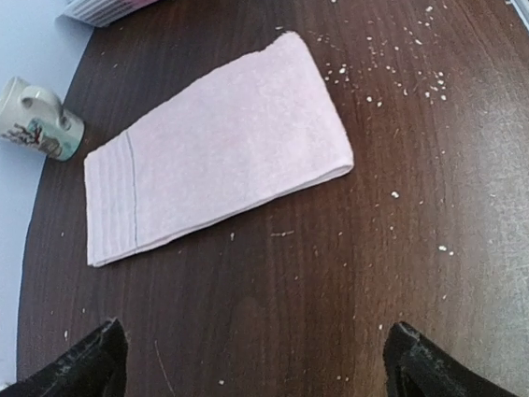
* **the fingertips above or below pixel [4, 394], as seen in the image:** above
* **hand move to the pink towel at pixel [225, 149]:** 2.6 centimetres to the left, then 0.2 centimetres up, then 19.1 centimetres forward
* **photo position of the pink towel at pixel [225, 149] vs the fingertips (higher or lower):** higher
